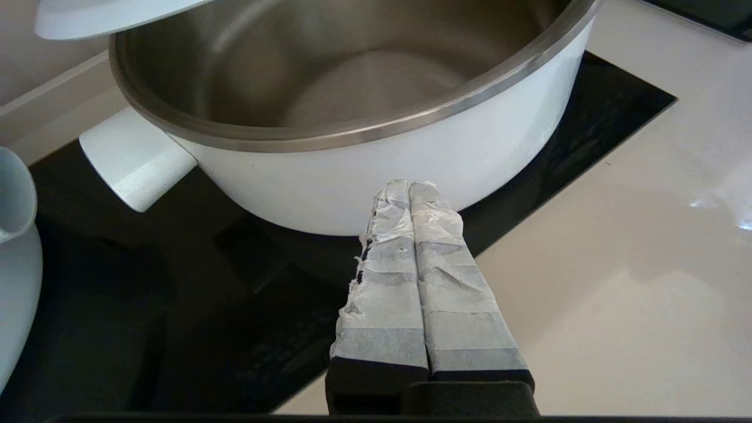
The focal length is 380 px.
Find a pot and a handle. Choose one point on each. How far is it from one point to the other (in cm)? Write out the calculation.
Pot: at (322, 97), depth ≈ 34.8 cm
Handle: at (142, 162), depth ≈ 22.0 cm
Difference across the image ≈ 11.6 cm
Depth difference = 34.8 - 22.0 = 12.8 cm
Straight-line distance = √(difference across the image² + depth difference²) = √(11.6² + 12.8²) = 17.3 cm
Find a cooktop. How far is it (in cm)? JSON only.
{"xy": [191, 300], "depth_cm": 27.3}
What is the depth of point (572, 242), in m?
0.248
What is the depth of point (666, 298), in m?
0.224
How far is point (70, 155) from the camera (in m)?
0.378
